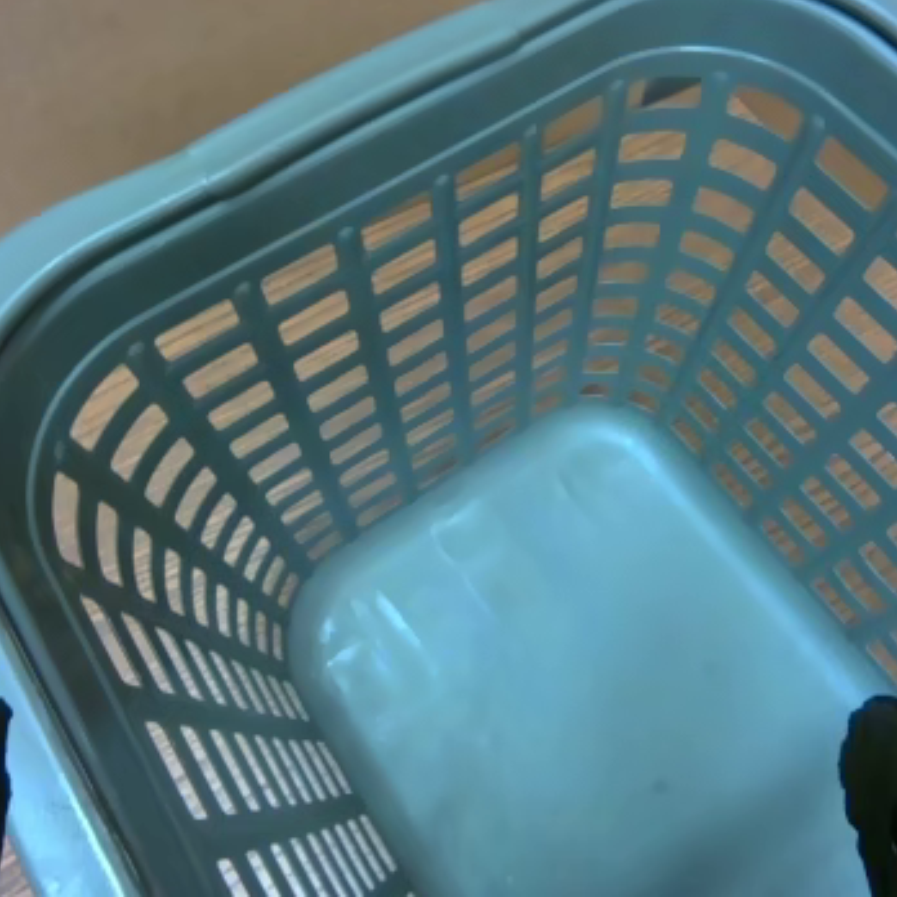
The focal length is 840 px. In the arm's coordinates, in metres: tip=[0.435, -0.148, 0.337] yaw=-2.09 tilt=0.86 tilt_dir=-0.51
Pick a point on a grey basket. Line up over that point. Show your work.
Grey basket: pixel (529, 612)
Going straight down, the gripper lands at: (450, 792)
Gap right in the image ~ 0.039 m
Gap up in the image ~ 0.083 m
Image right, in the arm's axes = (cos(yaw), sin(yaw)) = (cos(-2.09), sin(-2.09)) = (-0.496, -0.868)
Image up, in the arm's axes = (-sin(yaw), cos(yaw)) = (0.868, -0.496)
Move = gap right * image right + gap up * image up = 0.039 * (-0.496, -0.868) + 0.083 * (0.868, -0.496) = (0.053, -0.075) m
Target = tip + move = (0.435, -0.148) + (0.053, -0.075) = (0.488, -0.223) m
Distance to move = sqrt(0.053**2 + (-0.075)**2) = 0.092 m
Already lined up (within 0.02 m)? 0.092 >= 0.02, so no
